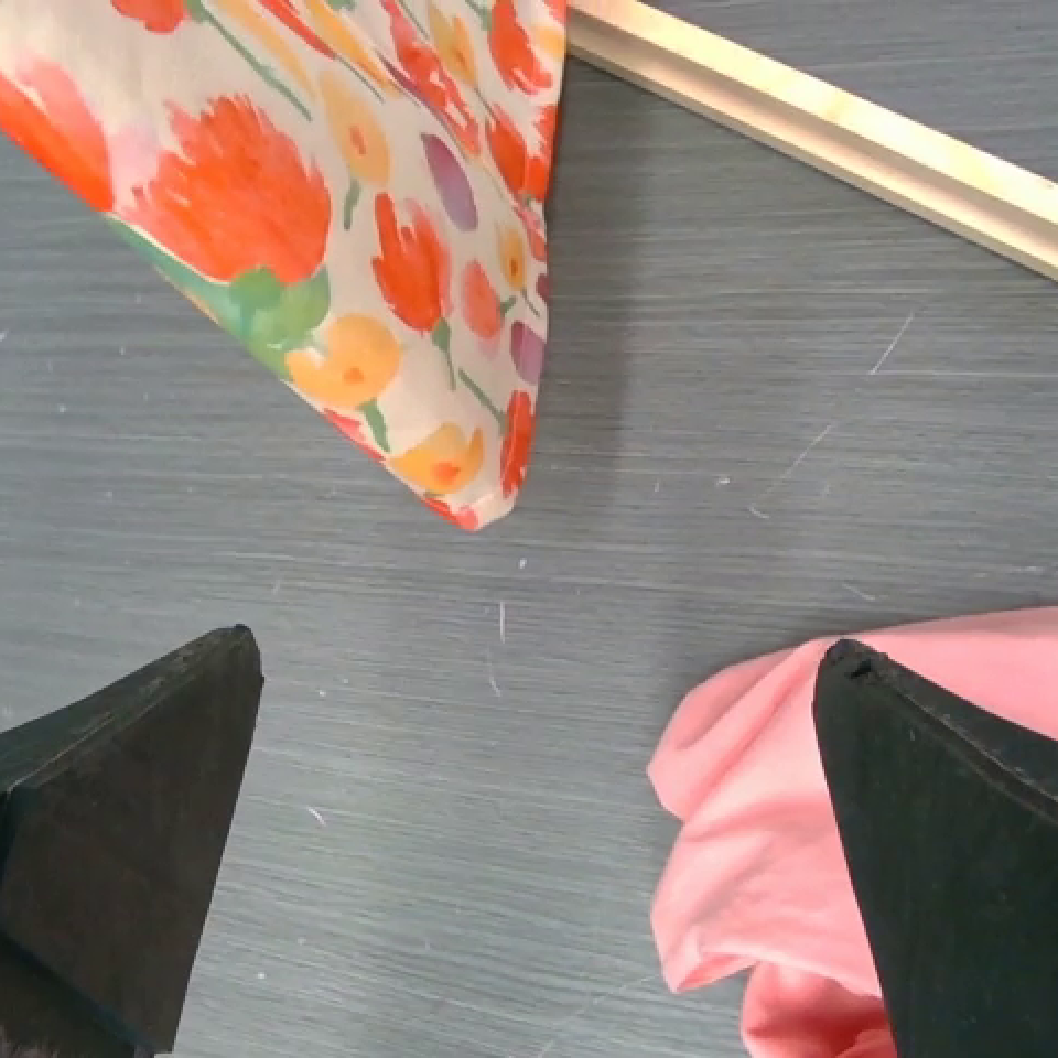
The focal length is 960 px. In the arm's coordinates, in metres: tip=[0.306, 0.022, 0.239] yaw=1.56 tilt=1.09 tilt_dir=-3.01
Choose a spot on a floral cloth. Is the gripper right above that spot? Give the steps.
Floral cloth: pixel (305, 142)
Going straight down, the gripper lands at: (688, 696)
Offset right in the picture ≈ -0.057 m
Offset up in the picture ≈ 0.113 m
Picture right, in the arm's axes = (cos(yaw), sin(yaw)) = (cos(1.56), sin(1.56)) = (0.011, 1.000)
Picture up, in the arm's axes = (-sin(yaw), cos(yaw)) = (-1.000, 0.011)
Move = offset right · picture right + offset up · picture up = -0.057 · (0.011, 1.000) + 0.113 · (-1.000, 0.011) = (-0.114, -0.056) m
Goal = tip + move = (0.306, 0.022) + (-0.114, -0.056) = (0.192, -0.034) m
Distance to move = √((-0.114)² + (-0.056)²) = 0.127 m
Lined up (within 0.02 m)? 0.127 ≥ 0.02, so no
